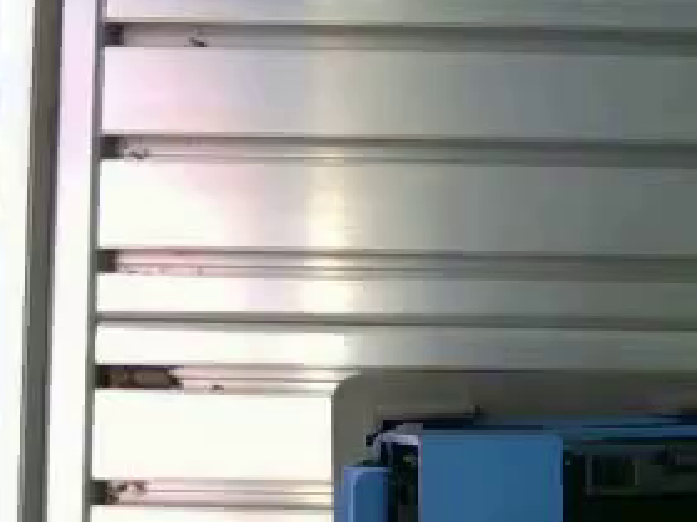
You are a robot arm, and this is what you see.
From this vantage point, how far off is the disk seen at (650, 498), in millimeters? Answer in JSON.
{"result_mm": 176}
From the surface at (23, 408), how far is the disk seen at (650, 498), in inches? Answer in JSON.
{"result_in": 9.5}
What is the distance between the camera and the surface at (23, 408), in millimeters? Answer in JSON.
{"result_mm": 350}
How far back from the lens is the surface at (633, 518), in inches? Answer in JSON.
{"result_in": 6.9}
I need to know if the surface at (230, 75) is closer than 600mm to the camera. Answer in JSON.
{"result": true}
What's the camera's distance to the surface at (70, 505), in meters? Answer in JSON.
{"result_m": 0.344}
